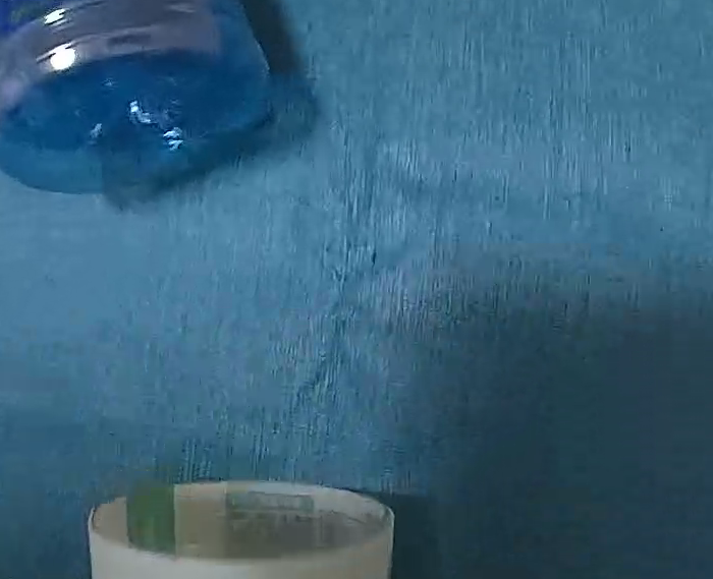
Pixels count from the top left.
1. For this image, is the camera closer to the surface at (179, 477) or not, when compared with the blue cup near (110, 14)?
no
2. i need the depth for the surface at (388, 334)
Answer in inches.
I'd estimate 5.9in.
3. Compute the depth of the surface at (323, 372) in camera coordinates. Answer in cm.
It's roughly 15.3cm from the lens.
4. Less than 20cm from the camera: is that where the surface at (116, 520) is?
yes
